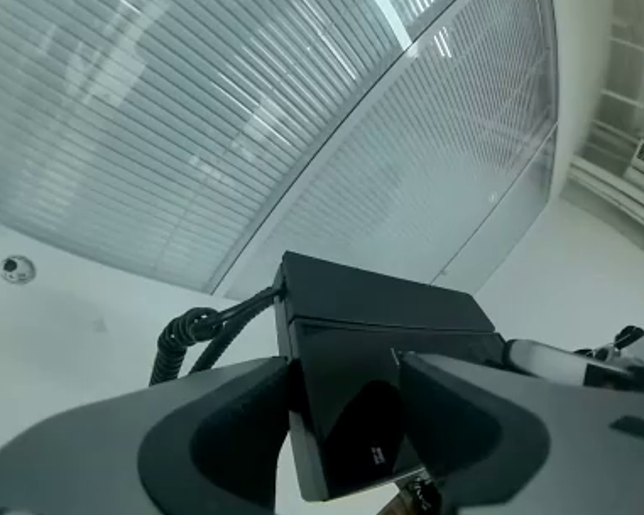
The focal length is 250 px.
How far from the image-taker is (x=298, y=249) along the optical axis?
739 millimetres

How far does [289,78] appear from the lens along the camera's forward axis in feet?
1.443

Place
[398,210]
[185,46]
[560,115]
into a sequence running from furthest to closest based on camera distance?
1. [560,115]
2. [398,210]
3. [185,46]

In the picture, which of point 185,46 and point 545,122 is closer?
point 185,46

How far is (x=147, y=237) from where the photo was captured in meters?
0.502

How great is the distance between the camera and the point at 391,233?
35.91 inches

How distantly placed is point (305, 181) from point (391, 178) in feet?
1.026

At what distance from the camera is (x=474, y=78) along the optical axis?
0.631 metres

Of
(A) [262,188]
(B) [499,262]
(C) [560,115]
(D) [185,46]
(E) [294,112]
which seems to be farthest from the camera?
(B) [499,262]

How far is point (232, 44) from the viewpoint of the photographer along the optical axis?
35.2cm

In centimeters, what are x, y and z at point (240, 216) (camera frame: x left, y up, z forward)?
(19.5, 9.5, 59.3)

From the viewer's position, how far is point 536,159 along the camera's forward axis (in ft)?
3.930

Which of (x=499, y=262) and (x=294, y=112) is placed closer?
(x=294, y=112)

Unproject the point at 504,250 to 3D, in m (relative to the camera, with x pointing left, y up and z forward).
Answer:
(-1.517, 0.034, 1.833)

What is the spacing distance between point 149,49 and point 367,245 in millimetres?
798

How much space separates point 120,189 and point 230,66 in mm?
312

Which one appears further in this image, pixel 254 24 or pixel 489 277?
pixel 489 277

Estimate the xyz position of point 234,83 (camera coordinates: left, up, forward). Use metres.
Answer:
(0.168, 0.319, 0.400)

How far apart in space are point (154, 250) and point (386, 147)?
2.117ft

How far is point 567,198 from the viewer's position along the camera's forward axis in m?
1.820

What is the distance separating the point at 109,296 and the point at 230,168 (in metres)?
0.350

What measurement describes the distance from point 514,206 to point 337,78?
1.548 meters

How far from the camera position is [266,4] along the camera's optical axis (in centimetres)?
32.6
